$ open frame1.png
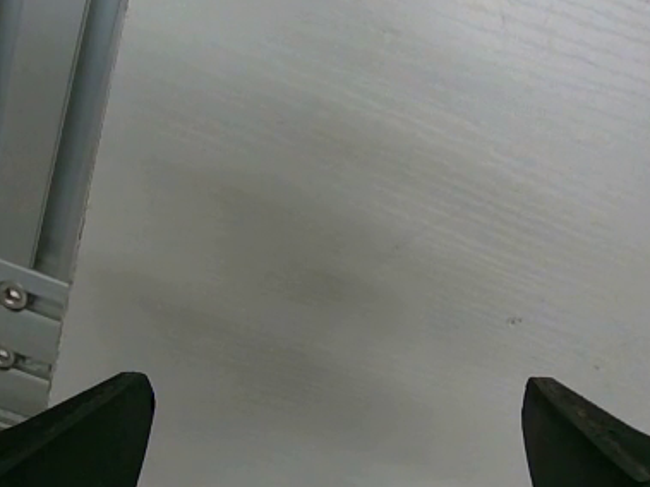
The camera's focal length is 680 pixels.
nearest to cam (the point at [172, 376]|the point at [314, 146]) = the point at [314, 146]
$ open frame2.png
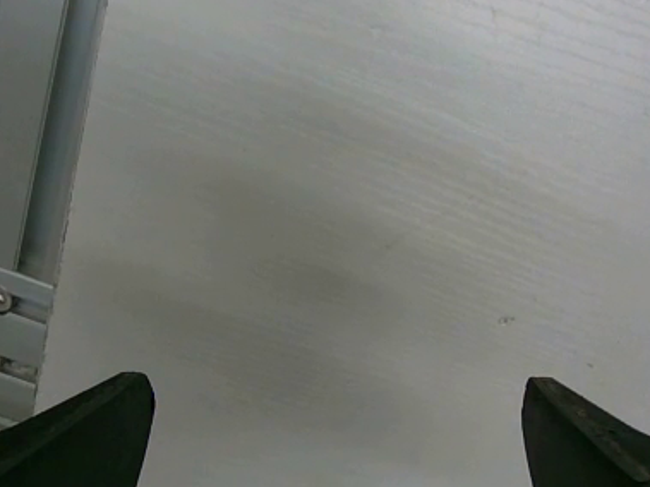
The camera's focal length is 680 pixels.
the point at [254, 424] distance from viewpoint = 25.9 cm
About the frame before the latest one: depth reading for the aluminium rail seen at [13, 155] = 25.1 cm
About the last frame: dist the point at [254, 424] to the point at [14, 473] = 17.2 cm
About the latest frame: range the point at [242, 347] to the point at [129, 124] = 8.6 cm
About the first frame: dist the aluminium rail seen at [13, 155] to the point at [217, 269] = 8.5 cm
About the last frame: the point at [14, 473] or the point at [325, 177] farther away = the point at [325, 177]
